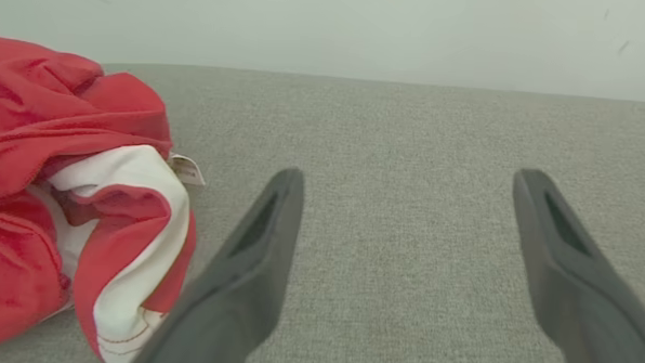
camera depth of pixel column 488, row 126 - 0.369m.
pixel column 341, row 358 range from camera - 0.221m.
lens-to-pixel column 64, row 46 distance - 0.586m.
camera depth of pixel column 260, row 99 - 0.401m.
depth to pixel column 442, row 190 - 0.302m.
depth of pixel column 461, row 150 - 0.337m.
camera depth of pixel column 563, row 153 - 0.337m.
